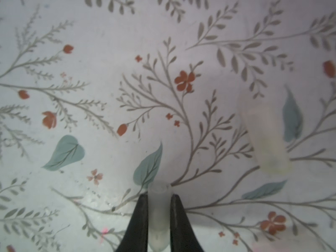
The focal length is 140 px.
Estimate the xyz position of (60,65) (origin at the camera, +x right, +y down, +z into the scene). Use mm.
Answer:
(-72, -38, 90)

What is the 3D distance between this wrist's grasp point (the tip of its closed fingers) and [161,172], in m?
0.019

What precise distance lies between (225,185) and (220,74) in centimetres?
6.8

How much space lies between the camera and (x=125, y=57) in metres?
0.089

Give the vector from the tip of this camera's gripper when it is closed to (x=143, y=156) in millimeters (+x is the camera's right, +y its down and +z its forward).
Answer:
(-10, -29, 1)

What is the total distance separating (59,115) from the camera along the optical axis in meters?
0.093

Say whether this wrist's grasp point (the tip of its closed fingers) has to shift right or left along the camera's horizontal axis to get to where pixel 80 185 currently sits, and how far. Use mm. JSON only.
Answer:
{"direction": "left", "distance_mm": 57}

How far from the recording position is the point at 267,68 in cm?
8.9

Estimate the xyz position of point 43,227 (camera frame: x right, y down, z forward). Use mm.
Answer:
(-95, 72, 103)

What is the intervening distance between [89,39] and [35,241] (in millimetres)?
147

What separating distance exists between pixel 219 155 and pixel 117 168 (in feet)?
0.229

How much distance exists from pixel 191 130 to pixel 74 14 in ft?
0.340

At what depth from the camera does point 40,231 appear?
0.340ft

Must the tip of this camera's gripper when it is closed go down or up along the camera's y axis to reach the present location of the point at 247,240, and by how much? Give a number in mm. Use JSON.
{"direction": "down", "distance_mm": 25}

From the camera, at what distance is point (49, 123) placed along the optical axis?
0.094m

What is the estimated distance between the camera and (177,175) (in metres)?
0.097

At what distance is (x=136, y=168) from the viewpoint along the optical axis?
0.097 m

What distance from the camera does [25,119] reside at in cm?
9.4

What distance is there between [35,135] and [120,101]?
0.220ft

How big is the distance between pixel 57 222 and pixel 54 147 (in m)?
0.054

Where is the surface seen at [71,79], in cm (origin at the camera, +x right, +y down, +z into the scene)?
(-6.5, -3.0, 9.1)

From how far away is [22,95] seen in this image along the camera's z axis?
9.2 centimetres
